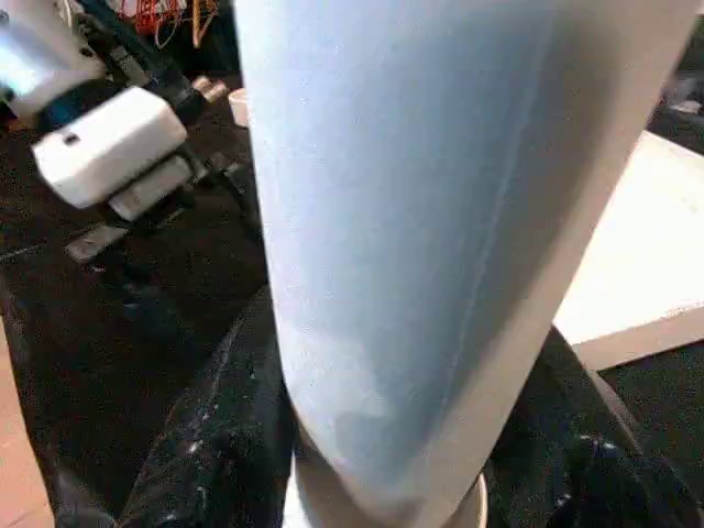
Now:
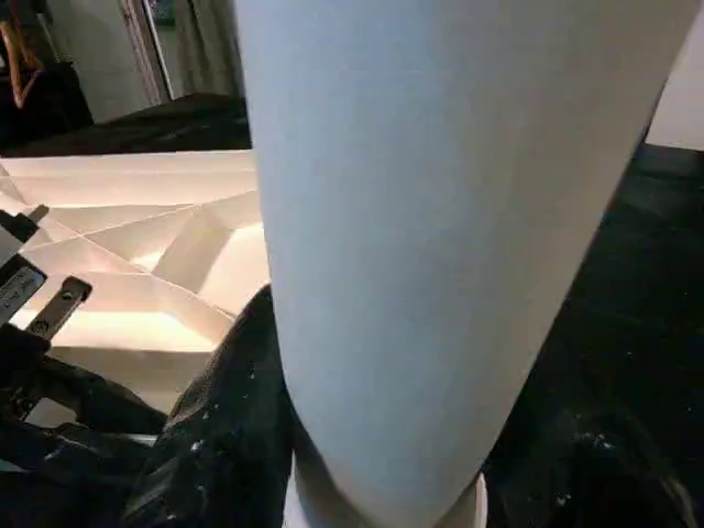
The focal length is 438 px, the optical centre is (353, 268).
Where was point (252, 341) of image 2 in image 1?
on the gripper
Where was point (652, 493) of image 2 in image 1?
on the gripper
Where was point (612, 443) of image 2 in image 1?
on the gripper
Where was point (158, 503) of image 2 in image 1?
on the gripper
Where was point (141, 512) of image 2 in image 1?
on the gripper
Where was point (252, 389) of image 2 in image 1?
on the gripper
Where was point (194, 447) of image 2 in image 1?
on the gripper
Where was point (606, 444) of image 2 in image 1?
on the gripper
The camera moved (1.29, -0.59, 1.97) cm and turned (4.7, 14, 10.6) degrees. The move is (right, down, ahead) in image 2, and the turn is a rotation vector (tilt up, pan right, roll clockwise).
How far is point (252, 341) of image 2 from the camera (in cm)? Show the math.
In image 1: it moves with the camera, so can't triangulate
Estimated depth ≈ 7.4 cm
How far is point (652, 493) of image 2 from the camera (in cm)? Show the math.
In image 1: it moves with the camera, so can't triangulate
Estimated depth ≈ 5.4 cm
